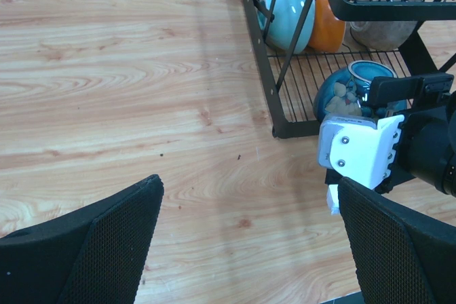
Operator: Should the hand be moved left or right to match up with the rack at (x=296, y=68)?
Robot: right
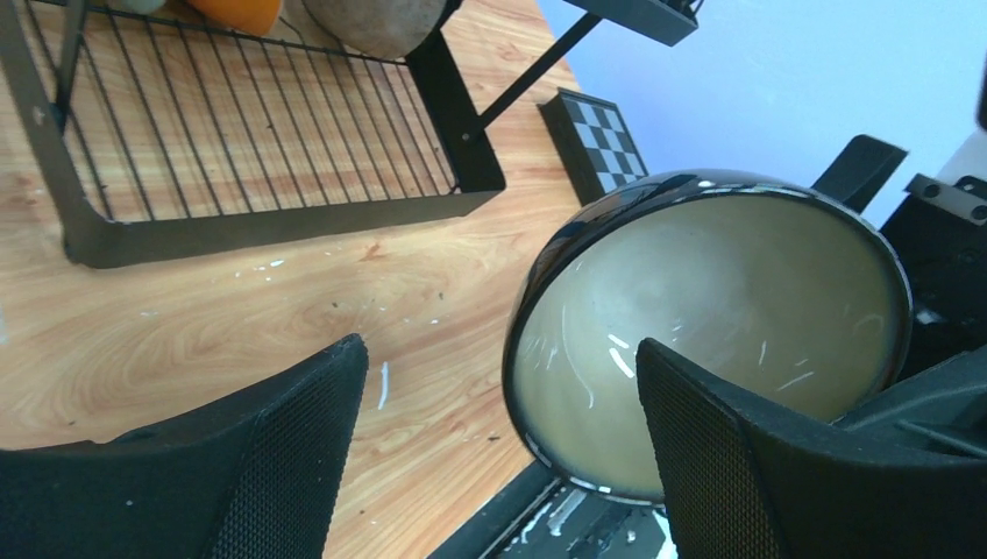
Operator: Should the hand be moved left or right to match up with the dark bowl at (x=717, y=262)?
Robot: right
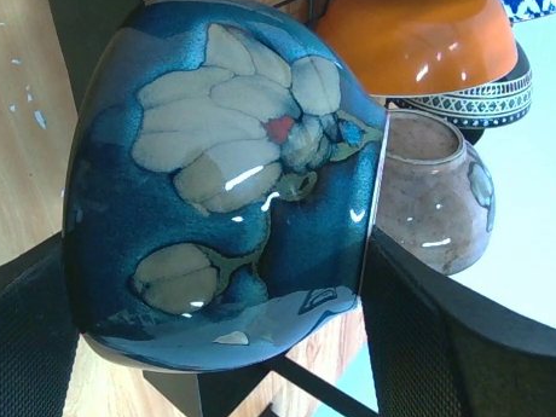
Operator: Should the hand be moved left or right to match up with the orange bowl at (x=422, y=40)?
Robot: right
